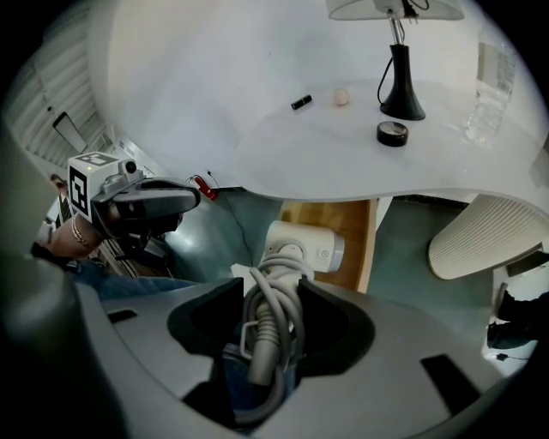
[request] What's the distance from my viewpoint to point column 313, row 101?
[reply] approximately 0.341 meters
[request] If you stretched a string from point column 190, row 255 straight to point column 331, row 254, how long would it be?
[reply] approximately 1.886 meters
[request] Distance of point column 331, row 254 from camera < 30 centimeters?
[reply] yep
